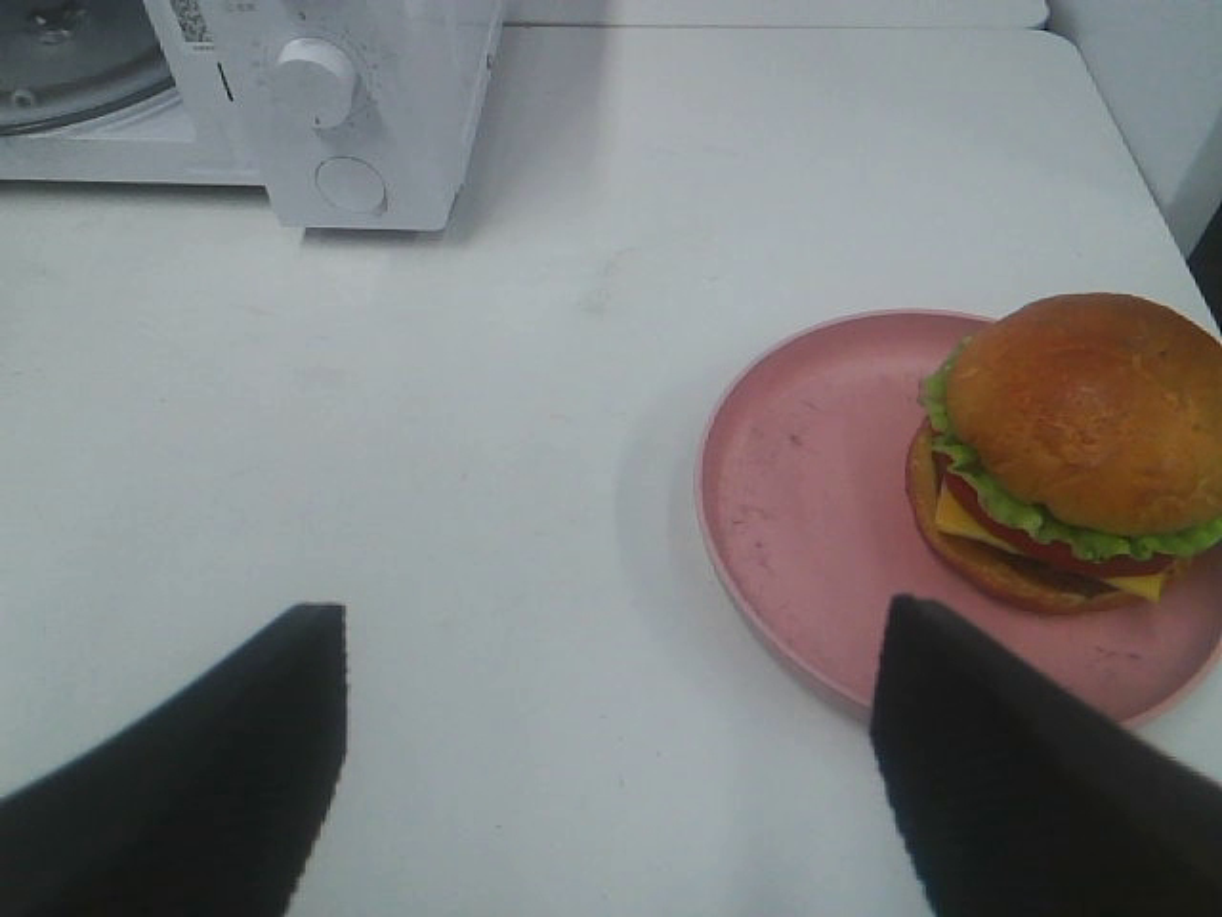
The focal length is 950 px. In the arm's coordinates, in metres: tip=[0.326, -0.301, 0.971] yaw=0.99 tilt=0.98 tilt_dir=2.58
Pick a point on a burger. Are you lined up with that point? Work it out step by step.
Burger: pixel (1079, 447)
Spot straight below the gripper: below the picture
Error right in the picture ≈ 0.154 m
Error up in the picture ≈ 0.130 m
Picture right, in the arm's axes = (cos(yaw), sin(yaw)) = (cos(0.99), sin(0.99)) = (0.549, 0.836)
Picture up, in the arm's axes = (-sin(yaw), cos(yaw)) = (-0.836, 0.549)
Move = error right * picture right + error up * picture up = 0.154 * (0.549, 0.836) + 0.130 * (-0.836, 0.549) = (-0.024, 0.200) m
Goal = tip + move = (0.326, -0.301) + (-0.024, 0.200) = (0.302, -0.101) m
Distance to move = sqrt((-0.024)^2 + 0.200^2) = 0.201 m
Lined up (within 0.02 m)? 0.201 >= 0.02, so no
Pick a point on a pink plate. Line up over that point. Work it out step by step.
Pink plate: pixel (812, 495)
Spot straight below the gripper: below the picture
Error right in the picture ≈ 0.089 m
Error up in the picture ≈ 0.169 m
Picture right, in the arm's axes = (cos(yaw), sin(yaw)) = (cos(0.99), sin(0.99)) = (0.549, 0.836)
Picture up, in the arm's axes = (-sin(yaw), cos(yaw)) = (-0.836, 0.549)
Move = error right * picture right + error up * picture up = 0.089 * (0.549, 0.836) + 0.169 * (-0.836, 0.549) = (-0.092, 0.167) m
Goal = tip + move = (0.326, -0.301) + (-0.092, 0.167) = (0.234, -0.134) m
Distance to move = sqrt((-0.092)^2 + 0.167^2) = 0.191 m
Lined up before the move (within 0.02 m)? 0.191 >= 0.02, so no
